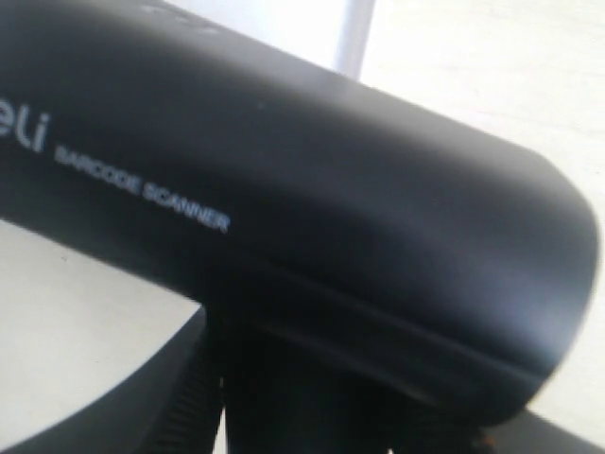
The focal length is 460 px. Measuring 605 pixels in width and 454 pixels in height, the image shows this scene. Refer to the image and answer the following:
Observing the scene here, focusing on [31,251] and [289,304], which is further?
[31,251]

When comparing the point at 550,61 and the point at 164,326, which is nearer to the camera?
the point at 550,61

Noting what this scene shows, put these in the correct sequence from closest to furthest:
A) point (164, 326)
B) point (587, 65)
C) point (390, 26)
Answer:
point (587, 65), point (390, 26), point (164, 326)

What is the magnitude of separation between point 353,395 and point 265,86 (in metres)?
0.051

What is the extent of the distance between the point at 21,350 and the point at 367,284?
312 millimetres

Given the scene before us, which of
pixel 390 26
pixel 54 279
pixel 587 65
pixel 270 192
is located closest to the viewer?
pixel 270 192

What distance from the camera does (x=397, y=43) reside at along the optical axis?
7.73 inches

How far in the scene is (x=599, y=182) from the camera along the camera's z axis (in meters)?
0.179

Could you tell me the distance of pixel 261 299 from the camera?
6.4cm

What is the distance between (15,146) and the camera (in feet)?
0.200

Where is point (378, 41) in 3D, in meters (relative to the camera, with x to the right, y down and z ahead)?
(0.033, -0.071, 0.199)

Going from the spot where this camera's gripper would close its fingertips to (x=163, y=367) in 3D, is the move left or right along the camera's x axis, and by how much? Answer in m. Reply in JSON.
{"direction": "left", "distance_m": 0.024}

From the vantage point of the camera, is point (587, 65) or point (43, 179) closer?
point (43, 179)

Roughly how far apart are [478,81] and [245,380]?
0.513 feet

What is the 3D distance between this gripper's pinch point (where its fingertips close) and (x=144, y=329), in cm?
17.1

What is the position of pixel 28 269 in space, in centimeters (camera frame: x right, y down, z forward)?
(-16.5, 3.6, 28.5)

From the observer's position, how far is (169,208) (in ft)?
0.198

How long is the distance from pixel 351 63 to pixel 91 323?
8.16 inches

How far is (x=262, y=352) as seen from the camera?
0.088 m

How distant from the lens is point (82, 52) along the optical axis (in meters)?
0.061

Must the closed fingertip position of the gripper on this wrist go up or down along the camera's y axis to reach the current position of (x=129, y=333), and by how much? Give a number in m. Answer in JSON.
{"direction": "down", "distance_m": 0.037}

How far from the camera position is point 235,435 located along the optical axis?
2.53 inches

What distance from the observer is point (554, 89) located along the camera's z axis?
180mm

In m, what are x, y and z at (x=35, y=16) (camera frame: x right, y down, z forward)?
(-0.036, -0.026, 0.063)

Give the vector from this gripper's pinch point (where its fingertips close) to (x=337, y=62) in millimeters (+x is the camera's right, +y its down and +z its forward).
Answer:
(14, -97, 84)

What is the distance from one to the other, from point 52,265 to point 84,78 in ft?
0.833

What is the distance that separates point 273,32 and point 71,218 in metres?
0.170
